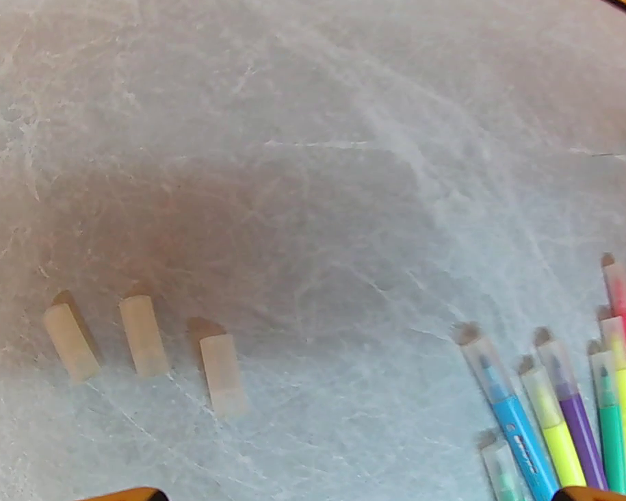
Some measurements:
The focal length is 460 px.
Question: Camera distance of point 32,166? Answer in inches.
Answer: roughly 8 inches

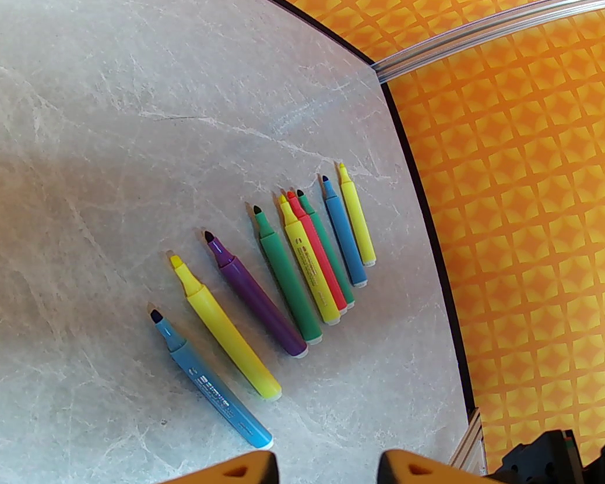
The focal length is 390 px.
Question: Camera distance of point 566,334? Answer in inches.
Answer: roughly 23 inches

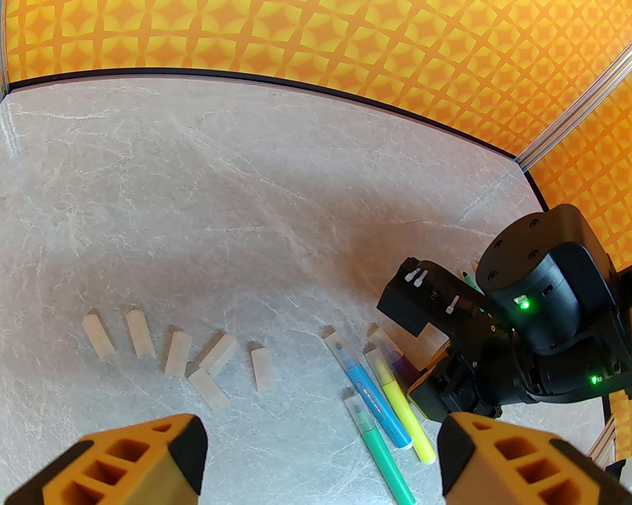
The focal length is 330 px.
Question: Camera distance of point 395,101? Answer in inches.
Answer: roughly 22 inches

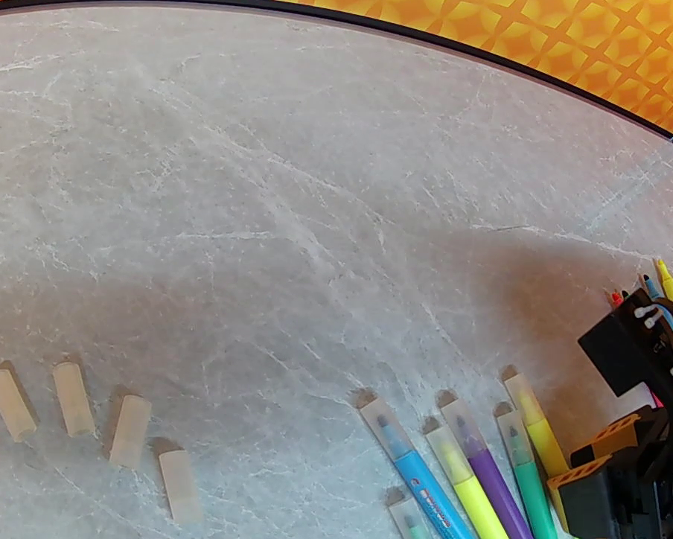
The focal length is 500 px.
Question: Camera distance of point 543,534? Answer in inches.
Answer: roughly 10 inches

